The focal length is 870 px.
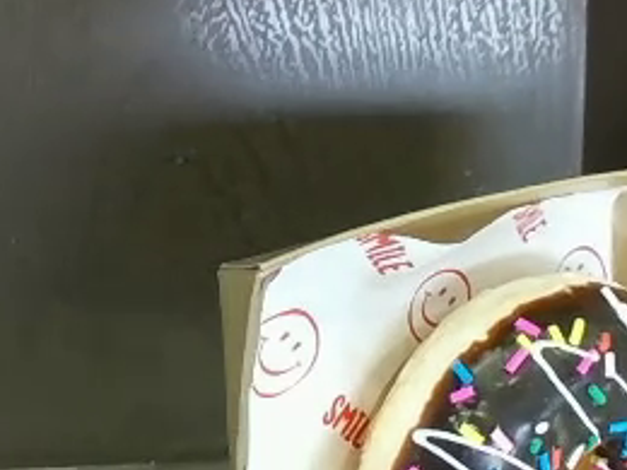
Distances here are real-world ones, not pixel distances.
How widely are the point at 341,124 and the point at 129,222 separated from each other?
7.3 centimetres

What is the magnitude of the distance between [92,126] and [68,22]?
3.3 cm

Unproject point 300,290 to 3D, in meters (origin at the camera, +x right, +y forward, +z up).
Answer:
(-0.002, 0.150, -0.009)

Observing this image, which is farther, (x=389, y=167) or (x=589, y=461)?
(x=389, y=167)

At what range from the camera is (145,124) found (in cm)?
26.2

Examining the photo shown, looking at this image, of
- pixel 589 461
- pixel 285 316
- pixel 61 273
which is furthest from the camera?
pixel 61 273

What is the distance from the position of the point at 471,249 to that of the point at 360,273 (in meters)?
0.03

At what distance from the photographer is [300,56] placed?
262mm

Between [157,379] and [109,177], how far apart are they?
70 millimetres

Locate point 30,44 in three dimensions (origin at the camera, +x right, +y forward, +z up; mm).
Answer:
(-85, 251, 58)

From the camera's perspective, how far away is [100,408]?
285 millimetres

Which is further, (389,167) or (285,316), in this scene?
(389,167)

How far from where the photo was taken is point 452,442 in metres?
0.16

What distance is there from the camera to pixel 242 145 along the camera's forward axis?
0.27 metres

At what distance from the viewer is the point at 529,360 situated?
6.49 inches

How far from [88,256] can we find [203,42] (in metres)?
0.08

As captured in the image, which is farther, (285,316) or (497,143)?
(497,143)

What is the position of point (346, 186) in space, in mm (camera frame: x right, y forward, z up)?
(10, 275, 15)

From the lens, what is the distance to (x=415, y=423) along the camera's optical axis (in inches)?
6.15

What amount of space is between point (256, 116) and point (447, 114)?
0.06m

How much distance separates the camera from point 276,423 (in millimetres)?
151

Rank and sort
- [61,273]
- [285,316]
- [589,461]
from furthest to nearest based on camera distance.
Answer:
[61,273]
[589,461]
[285,316]

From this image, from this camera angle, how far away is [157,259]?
0.27m
